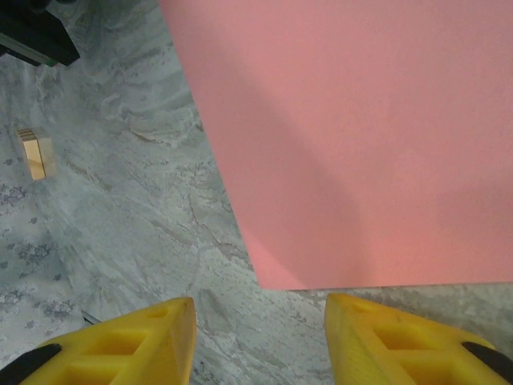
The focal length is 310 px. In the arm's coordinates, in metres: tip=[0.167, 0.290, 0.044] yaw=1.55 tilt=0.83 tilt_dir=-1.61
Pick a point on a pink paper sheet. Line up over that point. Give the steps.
Pink paper sheet: at (357, 116)
Going straight down, the gripper lands at: (319, 269)
Gap right in the picture ≈ 0.008 m
Gap up in the picture ≈ 0.054 m
Picture right, in the arm's axes = (cos(yaw), sin(yaw)) = (cos(1.55), sin(1.55)) = (0.021, 1.000)
Picture up, in the arm's axes = (-sin(yaw), cos(yaw)) = (-1.000, 0.021)
Move = gap right · picture right + gap up · picture up = 0.008 · (0.021, 1.000) + 0.054 · (-1.000, 0.021) = (-0.054, 0.009) m
New position = tip + move = (0.167, 0.290) + (-0.054, 0.009) = (0.113, 0.299) m
Length of the move = √((-0.054)² + 0.009²) = 0.055 m
Lined up to begin with (within 0.02 m)? 0.055 ≥ 0.02, so no
